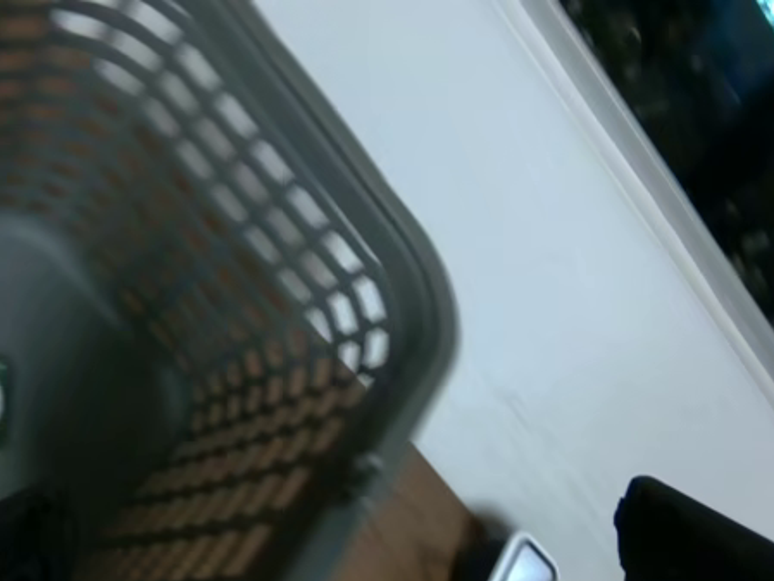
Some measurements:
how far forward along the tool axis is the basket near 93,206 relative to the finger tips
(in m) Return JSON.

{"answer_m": 0.335}

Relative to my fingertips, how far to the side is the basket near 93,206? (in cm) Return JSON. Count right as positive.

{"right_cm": -18.4}

